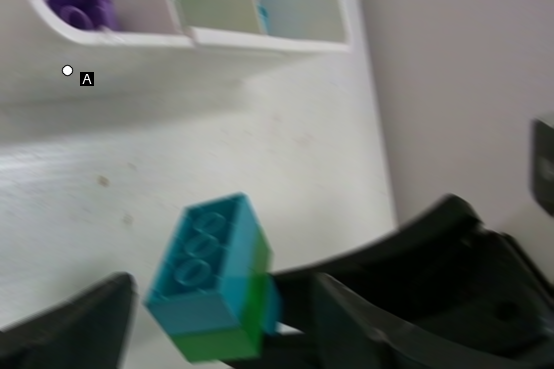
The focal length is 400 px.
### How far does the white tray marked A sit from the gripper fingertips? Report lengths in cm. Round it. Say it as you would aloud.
ten centimetres

